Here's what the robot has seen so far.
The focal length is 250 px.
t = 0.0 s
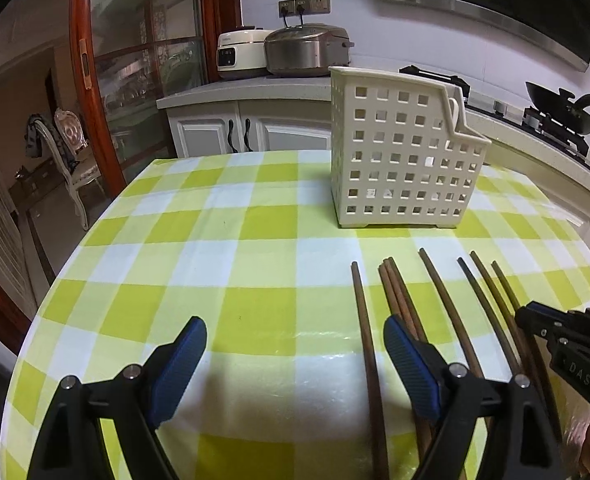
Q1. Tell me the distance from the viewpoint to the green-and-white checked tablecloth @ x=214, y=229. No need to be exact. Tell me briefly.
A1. 26 cm or so.

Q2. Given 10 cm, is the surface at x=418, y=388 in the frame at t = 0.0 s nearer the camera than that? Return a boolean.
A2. True

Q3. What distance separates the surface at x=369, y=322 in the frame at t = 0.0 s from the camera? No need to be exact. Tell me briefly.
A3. The depth is 17 cm.

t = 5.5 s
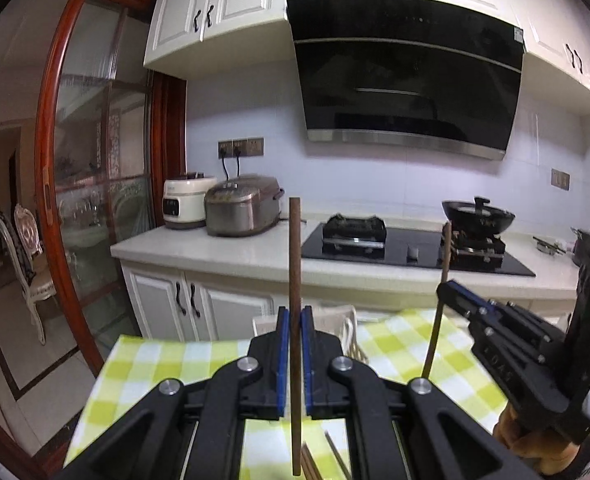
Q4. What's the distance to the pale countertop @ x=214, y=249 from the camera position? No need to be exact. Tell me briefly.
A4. Somewhere near 81 cm.

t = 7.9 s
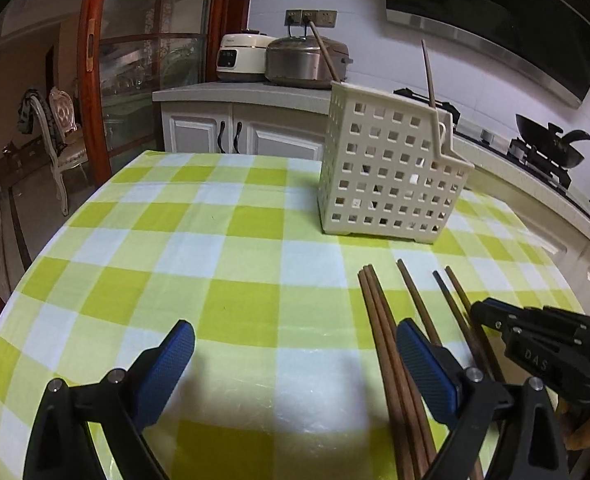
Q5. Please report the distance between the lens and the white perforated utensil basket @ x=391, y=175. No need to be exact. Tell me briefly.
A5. 22 cm.

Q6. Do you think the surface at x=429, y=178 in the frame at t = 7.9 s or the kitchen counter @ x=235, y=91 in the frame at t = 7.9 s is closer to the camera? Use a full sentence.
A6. The nearer one is the surface at x=429, y=178 in the frame at t = 7.9 s.

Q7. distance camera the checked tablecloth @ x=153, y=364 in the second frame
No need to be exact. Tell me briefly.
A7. Its depth is about 40 cm.

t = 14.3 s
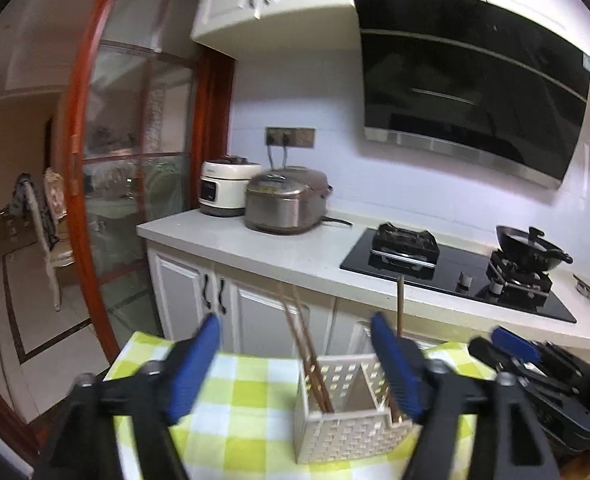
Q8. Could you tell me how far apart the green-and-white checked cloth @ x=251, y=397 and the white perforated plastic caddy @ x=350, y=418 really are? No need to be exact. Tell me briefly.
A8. 22 cm

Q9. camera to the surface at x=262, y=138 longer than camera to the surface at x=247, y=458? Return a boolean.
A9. True

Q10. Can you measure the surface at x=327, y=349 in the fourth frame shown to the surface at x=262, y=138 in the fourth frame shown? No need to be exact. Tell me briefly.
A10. They're about 102 cm apart.

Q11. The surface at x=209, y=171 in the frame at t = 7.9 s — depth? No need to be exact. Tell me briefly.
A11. Around 36 cm.

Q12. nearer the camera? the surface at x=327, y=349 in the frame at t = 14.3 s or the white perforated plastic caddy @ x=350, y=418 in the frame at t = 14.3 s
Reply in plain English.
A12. The white perforated plastic caddy @ x=350, y=418 in the frame at t = 14.3 s.

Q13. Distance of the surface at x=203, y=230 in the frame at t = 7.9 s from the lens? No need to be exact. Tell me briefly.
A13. Estimated at 25 cm.

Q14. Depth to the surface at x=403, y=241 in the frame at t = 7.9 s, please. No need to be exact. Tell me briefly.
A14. Somewhere near 27 cm.

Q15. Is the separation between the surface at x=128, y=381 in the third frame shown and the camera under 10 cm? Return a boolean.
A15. True

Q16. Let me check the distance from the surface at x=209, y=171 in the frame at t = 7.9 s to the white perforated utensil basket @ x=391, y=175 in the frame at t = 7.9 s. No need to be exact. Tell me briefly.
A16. About 27 cm, straight-line.

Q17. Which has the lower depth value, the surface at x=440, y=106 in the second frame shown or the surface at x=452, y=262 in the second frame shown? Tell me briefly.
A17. the surface at x=452, y=262 in the second frame shown

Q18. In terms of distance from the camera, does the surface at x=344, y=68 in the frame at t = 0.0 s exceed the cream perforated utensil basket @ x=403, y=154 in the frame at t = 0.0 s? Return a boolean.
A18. False

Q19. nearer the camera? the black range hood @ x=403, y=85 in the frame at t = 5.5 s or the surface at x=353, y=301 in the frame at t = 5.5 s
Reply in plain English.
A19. Should be the surface at x=353, y=301 in the frame at t = 5.5 s.

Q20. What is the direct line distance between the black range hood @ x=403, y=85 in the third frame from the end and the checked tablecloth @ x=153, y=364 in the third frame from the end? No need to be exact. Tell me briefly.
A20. Somewhere around 113 cm.

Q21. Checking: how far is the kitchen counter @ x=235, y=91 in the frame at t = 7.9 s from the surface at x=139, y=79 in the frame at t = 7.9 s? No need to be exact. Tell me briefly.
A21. Around 60 cm, point to point.

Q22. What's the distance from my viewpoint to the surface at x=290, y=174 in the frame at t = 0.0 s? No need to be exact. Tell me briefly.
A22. About 34 cm.

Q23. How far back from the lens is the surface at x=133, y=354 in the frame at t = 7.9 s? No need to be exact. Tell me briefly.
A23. Looks like 14 cm.

